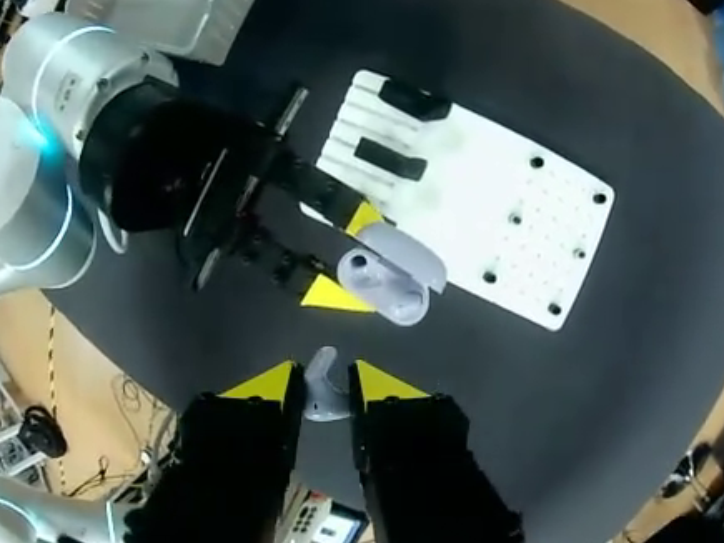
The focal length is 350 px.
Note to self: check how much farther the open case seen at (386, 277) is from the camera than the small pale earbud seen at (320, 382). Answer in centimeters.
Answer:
Around 6.5 cm.
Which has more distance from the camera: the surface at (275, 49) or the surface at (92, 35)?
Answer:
The surface at (275, 49).
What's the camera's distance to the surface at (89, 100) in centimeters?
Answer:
Around 14.2 cm.
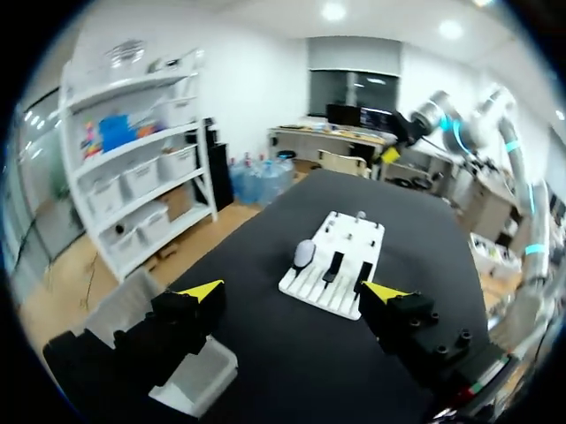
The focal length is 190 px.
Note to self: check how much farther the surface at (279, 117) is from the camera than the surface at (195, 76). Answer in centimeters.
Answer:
Around 167.3 cm.
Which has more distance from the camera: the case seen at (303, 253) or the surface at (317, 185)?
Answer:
The surface at (317, 185).
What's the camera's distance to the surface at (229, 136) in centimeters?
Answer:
Around 207.4 cm.
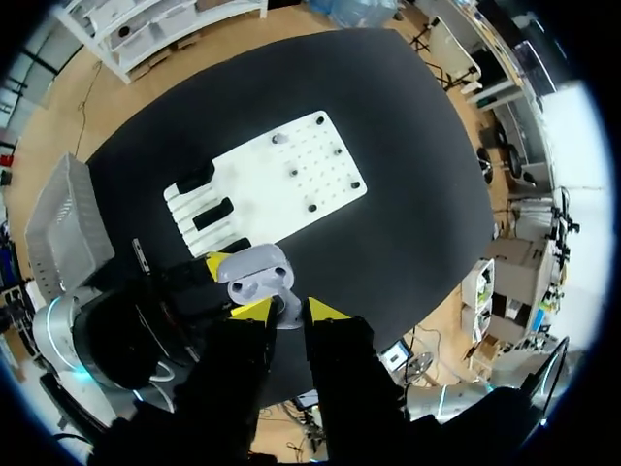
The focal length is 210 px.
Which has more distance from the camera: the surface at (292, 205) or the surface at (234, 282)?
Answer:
The surface at (292, 205).
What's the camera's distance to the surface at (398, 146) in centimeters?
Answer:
Around 33.5 cm.
